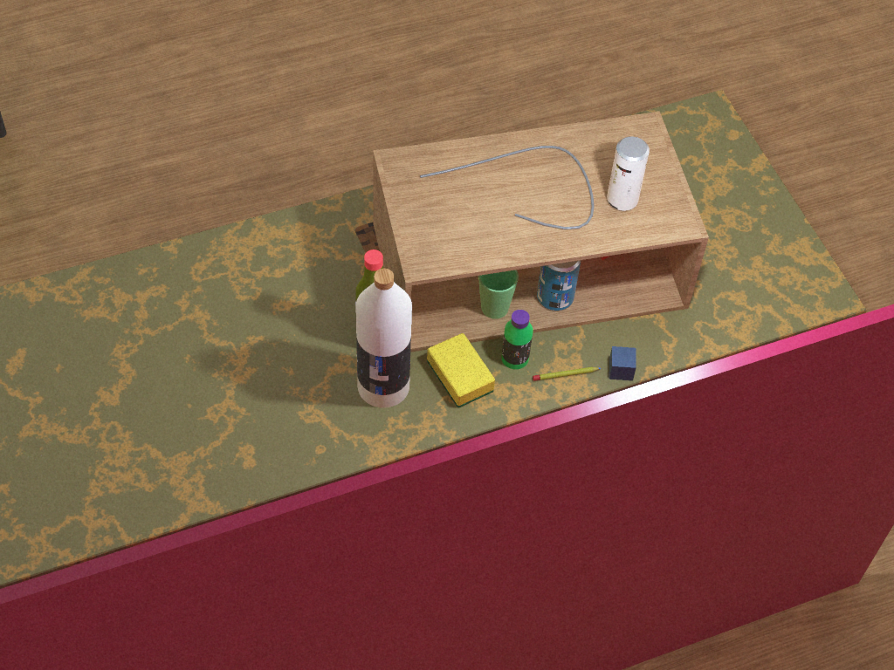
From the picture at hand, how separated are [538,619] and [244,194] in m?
1.444

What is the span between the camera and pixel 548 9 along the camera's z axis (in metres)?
3.990

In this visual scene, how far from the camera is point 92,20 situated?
390.7cm

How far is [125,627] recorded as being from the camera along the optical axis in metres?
2.042

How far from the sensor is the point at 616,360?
8.521 feet

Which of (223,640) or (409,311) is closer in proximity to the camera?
(223,640)

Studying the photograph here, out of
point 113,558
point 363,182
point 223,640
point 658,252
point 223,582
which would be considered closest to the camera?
point 113,558

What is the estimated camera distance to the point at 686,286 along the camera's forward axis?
105.14 inches

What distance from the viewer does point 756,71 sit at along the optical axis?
3889 mm

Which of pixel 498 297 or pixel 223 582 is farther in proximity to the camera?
pixel 498 297

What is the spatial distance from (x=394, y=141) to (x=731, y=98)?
855 millimetres

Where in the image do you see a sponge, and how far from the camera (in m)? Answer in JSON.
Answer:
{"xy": [460, 370], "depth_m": 2.578}

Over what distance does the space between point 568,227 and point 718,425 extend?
47.8cm

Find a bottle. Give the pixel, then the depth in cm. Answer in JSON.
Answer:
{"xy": [517, 340], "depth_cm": 255.7}

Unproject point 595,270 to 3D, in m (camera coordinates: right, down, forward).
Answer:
(0.266, -0.116, 2.742)

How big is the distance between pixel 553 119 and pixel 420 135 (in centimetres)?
33.4

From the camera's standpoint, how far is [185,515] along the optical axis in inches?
96.39

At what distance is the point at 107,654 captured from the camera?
2.087m

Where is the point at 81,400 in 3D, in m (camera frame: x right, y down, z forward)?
(-0.609, 0.110, 2.561)
